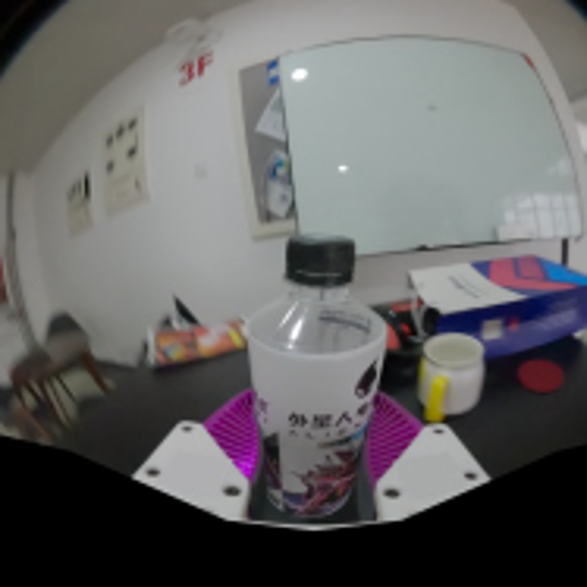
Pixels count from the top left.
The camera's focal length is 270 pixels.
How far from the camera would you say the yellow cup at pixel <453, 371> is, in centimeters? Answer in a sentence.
Along the camera's viewing axis, the yellow cup at pixel <453, 371> is 27.7 centimeters out.
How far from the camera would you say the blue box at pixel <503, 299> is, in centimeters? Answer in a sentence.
Along the camera's viewing axis, the blue box at pixel <503, 299> is 36.1 centimeters out.
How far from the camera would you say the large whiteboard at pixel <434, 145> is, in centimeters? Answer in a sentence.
Along the camera's viewing axis, the large whiteboard at pixel <434, 145> is 73.6 centimeters out.
